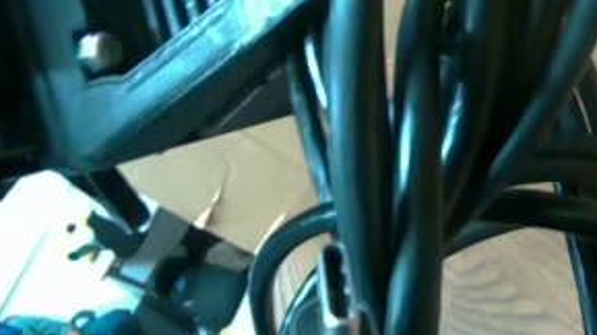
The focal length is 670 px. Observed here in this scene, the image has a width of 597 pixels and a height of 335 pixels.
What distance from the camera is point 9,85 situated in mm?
134

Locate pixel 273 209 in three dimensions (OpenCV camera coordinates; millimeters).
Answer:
(-33, 63, 1005)

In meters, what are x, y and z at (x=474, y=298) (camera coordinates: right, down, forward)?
(0.136, 0.101, 0.506)

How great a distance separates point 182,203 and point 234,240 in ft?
0.304

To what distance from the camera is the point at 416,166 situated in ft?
0.263

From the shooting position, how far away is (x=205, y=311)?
3.624 metres

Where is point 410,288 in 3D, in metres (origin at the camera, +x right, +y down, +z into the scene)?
(0.014, 0.014, 0.079)

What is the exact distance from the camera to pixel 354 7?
81 mm

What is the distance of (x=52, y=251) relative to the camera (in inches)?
149.73

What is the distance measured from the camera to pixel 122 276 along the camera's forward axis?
382.5 centimetres

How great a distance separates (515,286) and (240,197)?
583 mm

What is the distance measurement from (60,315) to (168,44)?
4.010 metres

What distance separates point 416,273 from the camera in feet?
0.261

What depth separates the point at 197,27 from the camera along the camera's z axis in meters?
0.114

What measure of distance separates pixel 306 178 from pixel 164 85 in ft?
2.879

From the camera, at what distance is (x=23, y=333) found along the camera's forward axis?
321.9 centimetres
